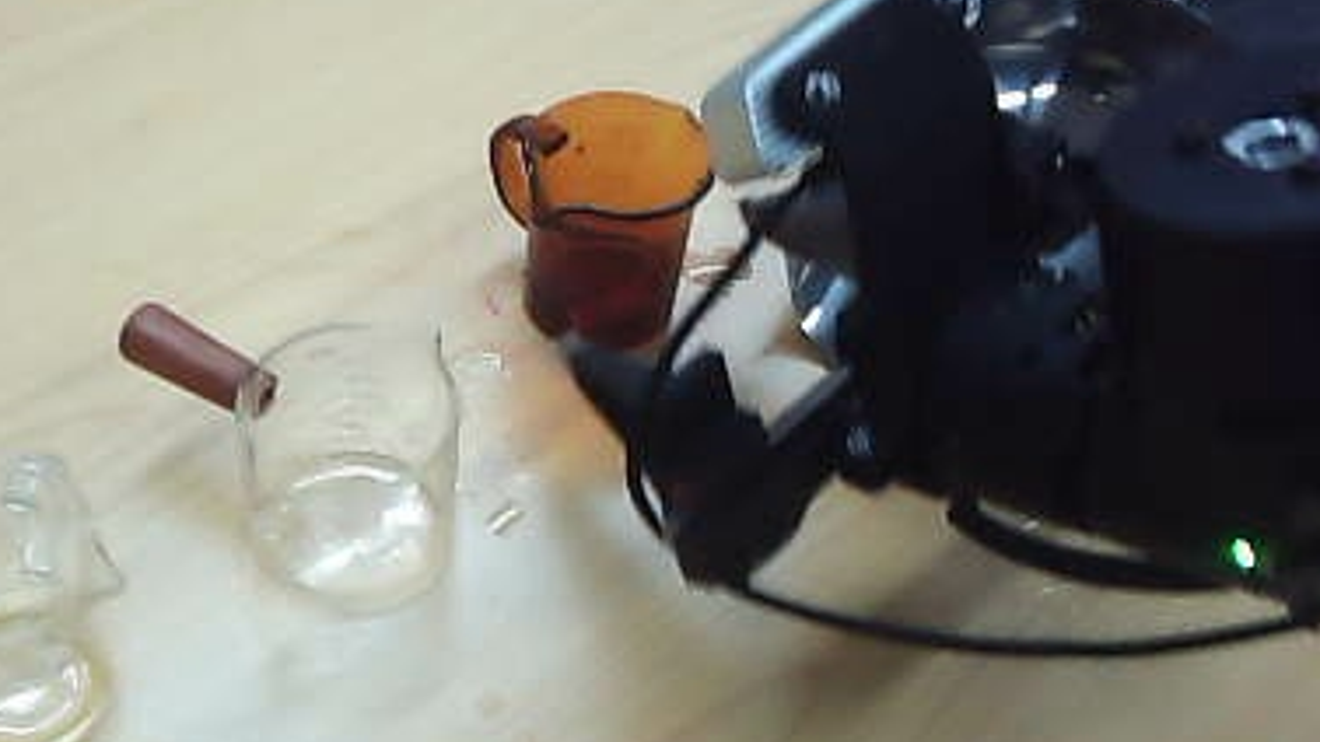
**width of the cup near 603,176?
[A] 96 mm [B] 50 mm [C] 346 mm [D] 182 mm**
B

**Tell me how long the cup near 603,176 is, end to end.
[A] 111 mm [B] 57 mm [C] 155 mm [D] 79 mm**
D

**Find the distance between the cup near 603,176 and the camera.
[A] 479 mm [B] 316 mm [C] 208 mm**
A

